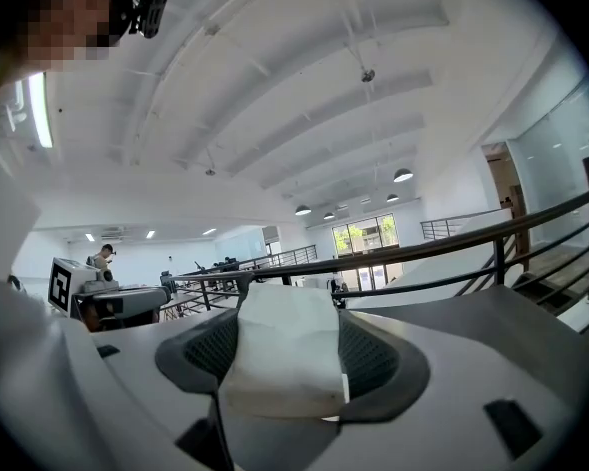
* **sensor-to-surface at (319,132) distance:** 11.3 feet
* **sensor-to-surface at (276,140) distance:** 11.3 feet
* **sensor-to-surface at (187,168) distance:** 10.5 feet
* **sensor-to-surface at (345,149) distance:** 13.7 feet
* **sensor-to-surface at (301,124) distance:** 10.2 feet
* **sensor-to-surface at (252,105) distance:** 6.9 feet
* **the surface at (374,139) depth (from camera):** 12.3 feet
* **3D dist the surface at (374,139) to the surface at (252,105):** 11.6 feet
